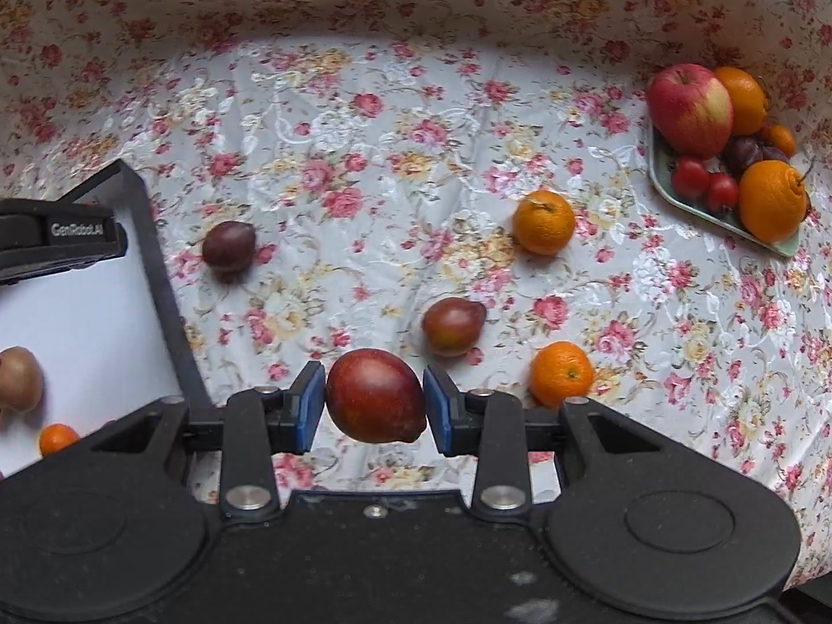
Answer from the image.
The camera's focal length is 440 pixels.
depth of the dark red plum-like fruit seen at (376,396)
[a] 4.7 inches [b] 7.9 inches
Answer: [a]
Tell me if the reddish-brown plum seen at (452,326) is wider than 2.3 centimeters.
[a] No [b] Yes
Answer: [b]
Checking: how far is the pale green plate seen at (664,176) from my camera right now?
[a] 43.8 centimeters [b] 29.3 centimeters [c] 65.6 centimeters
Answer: [b]
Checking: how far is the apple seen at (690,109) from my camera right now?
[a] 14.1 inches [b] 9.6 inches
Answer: [b]
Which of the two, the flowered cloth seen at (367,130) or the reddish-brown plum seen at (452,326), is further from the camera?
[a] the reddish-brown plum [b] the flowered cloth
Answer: [b]
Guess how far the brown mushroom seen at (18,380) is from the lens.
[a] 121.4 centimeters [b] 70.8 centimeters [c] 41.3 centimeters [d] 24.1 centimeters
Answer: [d]
